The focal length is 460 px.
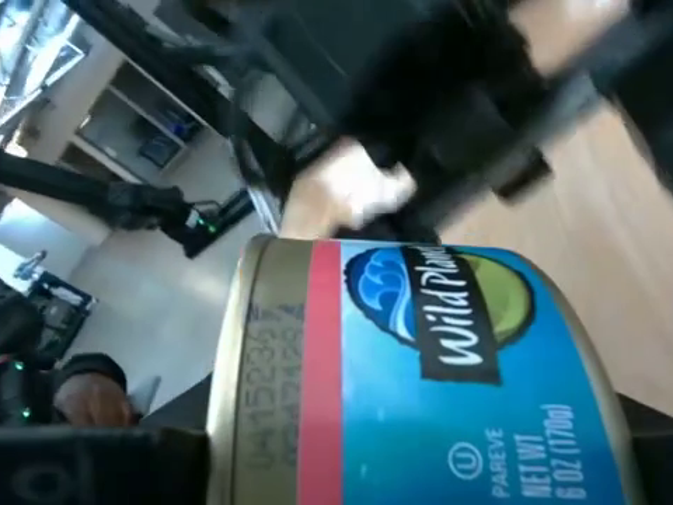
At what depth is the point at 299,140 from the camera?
0.659 metres

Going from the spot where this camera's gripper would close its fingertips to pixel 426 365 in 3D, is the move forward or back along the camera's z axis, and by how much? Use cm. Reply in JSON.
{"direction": "back", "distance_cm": 4.3}

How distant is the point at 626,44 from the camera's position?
11.8 cm

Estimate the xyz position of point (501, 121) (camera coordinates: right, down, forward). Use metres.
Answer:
(0.053, -0.042, 0.148)

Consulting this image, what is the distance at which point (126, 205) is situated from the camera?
28.13 inches

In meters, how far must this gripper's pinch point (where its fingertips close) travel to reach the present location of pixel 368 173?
0.390

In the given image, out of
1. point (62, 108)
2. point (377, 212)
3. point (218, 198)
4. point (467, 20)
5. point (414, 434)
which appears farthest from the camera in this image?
point (62, 108)

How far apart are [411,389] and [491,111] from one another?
0.113 metres

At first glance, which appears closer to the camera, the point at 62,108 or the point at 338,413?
the point at 338,413

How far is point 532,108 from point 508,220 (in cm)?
15.7

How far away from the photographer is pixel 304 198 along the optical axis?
57.9 centimetres

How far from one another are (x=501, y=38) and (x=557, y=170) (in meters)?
0.173

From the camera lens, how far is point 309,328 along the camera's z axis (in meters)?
0.070

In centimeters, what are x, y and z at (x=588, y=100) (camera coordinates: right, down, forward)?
(7.5, -4.5, 13.6)

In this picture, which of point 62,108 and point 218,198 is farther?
point 62,108

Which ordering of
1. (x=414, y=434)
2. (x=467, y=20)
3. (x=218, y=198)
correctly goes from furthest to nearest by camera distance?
(x=218, y=198)
(x=467, y=20)
(x=414, y=434)

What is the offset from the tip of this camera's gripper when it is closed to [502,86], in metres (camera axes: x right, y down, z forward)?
(0.043, -0.072, 0.036)

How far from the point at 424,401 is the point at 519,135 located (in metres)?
0.115

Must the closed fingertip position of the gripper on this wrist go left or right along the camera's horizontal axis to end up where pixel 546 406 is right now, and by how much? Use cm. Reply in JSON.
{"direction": "right", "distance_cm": 1.9}

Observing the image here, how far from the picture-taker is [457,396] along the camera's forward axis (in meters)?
0.062

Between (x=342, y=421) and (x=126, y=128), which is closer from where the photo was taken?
(x=342, y=421)

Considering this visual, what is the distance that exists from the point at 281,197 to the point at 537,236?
41.0cm

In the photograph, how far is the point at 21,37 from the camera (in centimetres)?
354.1

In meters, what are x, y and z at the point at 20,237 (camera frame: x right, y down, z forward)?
(-2.608, -0.121, 3.691)

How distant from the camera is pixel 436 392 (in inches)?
2.47

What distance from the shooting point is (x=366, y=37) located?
0.381ft

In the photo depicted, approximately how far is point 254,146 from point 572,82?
0.509 meters
